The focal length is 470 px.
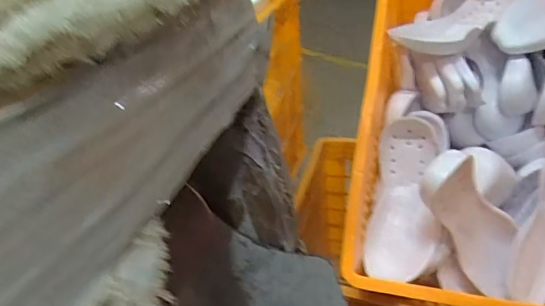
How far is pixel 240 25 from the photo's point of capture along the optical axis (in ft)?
1.18

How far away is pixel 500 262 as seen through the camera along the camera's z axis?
0.78 m

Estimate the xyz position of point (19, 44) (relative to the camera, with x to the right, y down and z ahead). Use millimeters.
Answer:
(-88, -38, 165)

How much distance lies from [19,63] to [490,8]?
96.2 centimetres

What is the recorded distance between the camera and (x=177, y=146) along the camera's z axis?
28.1 centimetres

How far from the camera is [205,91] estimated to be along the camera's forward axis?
0.31 metres

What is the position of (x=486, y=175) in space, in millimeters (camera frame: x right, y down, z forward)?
(379, 40, 834)

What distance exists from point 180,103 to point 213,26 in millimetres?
65

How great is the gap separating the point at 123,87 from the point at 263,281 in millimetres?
413

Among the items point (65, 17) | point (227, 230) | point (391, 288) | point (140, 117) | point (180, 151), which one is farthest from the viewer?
point (391, 288)

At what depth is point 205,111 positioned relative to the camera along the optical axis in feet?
1.03

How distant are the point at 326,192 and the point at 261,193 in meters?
0.75

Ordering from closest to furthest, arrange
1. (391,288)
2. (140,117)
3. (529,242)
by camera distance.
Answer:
(140,117) → (391,288) → (529,242)

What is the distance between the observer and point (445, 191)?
0.74 meters

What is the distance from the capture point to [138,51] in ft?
0.75

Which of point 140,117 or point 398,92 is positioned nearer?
point 140,117

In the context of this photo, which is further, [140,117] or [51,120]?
[140,117]

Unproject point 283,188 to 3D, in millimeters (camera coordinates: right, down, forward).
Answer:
(12, 38, 498)

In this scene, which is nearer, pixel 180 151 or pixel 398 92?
pixel 180 151

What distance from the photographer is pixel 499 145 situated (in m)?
0.86

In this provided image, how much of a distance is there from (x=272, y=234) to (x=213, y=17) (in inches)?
11.98

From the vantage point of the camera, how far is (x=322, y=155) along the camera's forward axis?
3.907 feet

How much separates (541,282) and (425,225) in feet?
0.74
